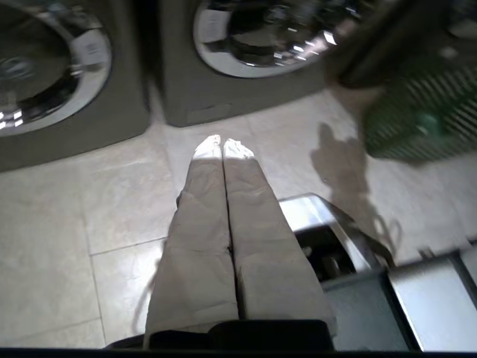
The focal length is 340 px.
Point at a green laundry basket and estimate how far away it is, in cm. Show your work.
Pixel: (447, 111)
Endpoints: (436, 56), (448, 156)
Size in pixels = sqrt((448 - 436)**2 + (156 - 56)**2) = 101 px
Real size ~ 34.1 cm
Depth = focal length * real size / size in pixels = 340 * 34.1 / 101 = 114.8 cm
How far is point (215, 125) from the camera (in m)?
1.304
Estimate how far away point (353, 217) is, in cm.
123.6
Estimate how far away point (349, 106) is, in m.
1.361
